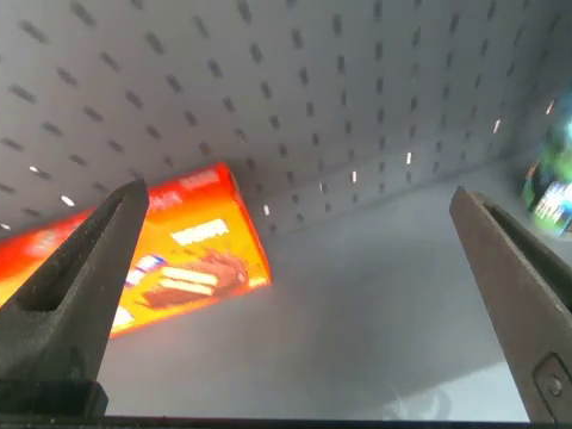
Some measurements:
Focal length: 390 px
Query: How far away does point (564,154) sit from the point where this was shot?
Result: 25.0cm
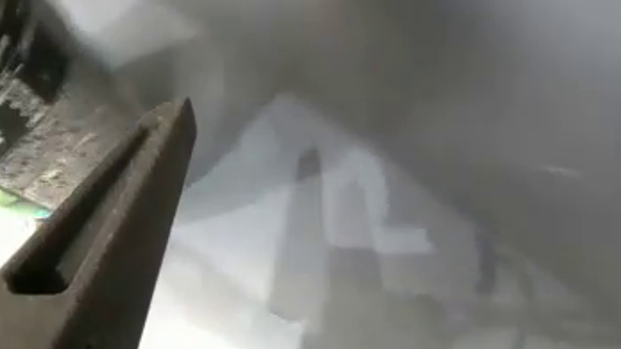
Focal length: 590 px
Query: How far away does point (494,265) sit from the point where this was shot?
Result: 24.9cm
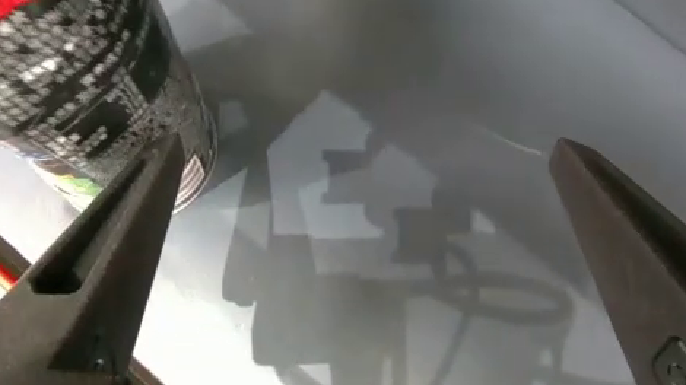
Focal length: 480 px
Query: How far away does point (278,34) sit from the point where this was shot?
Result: 24.9cm
